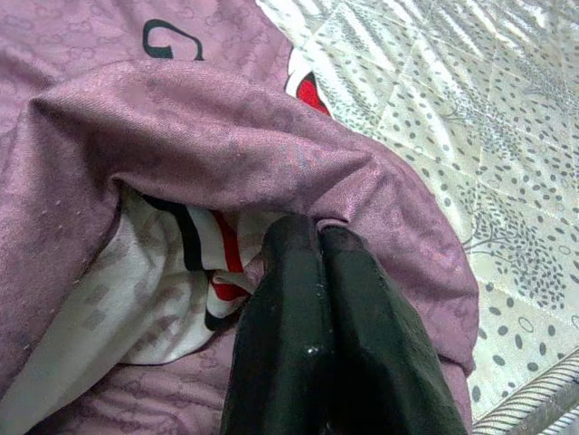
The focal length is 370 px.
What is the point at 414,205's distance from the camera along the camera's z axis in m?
0.118

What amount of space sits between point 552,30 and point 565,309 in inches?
18.19

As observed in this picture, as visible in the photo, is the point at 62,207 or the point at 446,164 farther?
the point at 446,164

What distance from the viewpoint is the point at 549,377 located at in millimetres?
214

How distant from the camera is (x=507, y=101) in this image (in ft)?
1.262

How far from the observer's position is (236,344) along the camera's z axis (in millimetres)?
68

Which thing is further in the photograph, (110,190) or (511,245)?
(511,245)

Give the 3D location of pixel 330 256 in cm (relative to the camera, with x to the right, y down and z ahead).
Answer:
(0.8, 0.9, 8.0)

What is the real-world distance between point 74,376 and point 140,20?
23.4 cm

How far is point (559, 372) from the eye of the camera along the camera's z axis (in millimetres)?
218

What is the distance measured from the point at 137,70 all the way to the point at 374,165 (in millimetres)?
69

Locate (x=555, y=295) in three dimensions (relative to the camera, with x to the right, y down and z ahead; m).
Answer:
(0.181, 0.055, 0.252)

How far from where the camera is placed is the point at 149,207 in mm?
108

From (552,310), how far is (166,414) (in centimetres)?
24.5

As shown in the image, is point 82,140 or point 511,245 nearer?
point 82,140

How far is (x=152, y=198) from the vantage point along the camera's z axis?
0.106 m

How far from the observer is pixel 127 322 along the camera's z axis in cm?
12.2

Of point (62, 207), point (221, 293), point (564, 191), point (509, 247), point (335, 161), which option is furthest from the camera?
point (564, 191)

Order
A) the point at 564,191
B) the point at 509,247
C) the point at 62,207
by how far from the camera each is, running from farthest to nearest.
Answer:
the point at 564,191
the point at 509,247
the point at 62,207

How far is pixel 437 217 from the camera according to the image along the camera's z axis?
0.428 ft

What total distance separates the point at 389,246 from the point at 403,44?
356 millimetres

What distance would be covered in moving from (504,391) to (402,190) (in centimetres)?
15.9

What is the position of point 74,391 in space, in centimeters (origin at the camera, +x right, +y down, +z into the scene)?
(-7.3, 5.8, 12.2)
